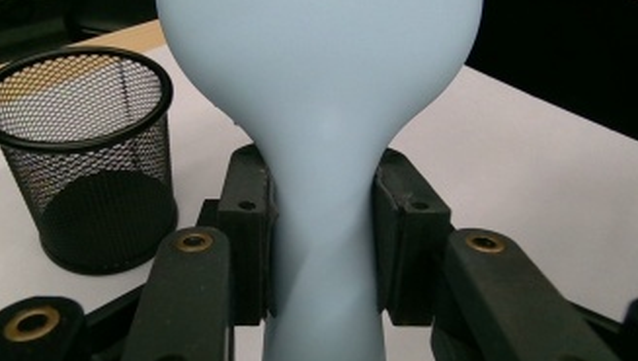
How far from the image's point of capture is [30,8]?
1698mm

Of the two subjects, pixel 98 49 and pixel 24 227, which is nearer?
pixel 98 49

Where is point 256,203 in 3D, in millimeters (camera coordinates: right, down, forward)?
(-12, 4, 79)

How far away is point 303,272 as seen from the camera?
85 millimetres

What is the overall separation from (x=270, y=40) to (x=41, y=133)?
8.48 inches

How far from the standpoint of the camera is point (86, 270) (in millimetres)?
231

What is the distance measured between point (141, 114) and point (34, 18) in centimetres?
186.8

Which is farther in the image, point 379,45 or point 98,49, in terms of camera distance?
point 98,49

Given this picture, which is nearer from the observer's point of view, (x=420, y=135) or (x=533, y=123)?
(x=420, y=135)

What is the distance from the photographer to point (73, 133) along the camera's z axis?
250mm

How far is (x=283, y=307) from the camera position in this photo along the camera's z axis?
8.5 cm

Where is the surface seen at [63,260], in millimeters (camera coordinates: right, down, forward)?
(-146, 46, 230)

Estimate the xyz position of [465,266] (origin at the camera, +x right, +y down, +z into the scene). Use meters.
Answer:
(0.023, 0.014, 0.069)

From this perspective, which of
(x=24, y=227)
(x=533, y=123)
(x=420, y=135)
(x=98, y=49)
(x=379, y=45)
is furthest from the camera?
(x=533, y=123)

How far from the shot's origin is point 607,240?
321 millimetres

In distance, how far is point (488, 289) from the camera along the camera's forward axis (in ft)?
0.209

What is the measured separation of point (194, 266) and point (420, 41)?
2.27 inches

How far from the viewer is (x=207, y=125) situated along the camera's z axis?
1.134 ft

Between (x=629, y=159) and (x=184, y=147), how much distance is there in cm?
39.0

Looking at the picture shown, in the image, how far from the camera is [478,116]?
1.375 ft

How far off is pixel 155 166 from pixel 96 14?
0.880 meters

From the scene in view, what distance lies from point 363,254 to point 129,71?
0.199m

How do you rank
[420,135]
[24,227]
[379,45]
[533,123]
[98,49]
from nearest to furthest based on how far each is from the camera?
[379,45], [98,49], [24,227], [420,135], [533,123]
